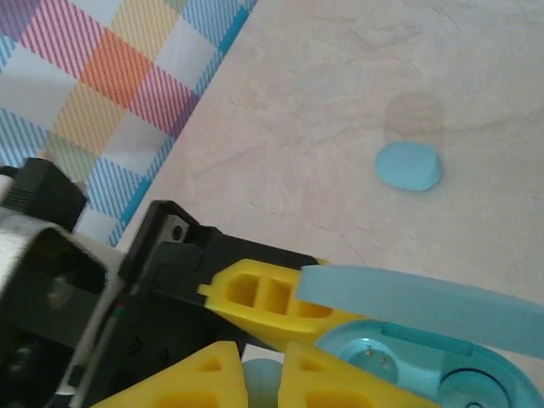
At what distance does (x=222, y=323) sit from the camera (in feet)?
0.50

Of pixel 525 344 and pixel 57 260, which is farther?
pixel 57 260

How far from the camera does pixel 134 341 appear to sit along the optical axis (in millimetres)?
137

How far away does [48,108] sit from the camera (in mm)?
600

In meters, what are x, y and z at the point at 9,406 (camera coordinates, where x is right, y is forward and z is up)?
(-0.059, 0.091, -0.046)

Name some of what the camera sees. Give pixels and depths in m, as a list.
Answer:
- earbud [263,406]: 0.078 m

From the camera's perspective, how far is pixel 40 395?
0.10 m

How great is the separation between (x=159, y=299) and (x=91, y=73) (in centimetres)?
58.0

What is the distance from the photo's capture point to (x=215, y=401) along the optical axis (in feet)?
0.22

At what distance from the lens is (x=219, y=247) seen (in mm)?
143

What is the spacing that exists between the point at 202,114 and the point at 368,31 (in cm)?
28.3

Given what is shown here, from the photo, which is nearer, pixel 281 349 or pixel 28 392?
pixel 28 392

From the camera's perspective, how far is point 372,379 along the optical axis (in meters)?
0.07

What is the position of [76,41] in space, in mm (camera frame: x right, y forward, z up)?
(-282, 593, 235)

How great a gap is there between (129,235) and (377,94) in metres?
0.44

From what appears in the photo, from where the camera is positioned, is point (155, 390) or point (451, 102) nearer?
point (155, 390)

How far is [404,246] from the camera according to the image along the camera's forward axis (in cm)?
38.2

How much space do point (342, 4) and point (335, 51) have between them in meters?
0.08
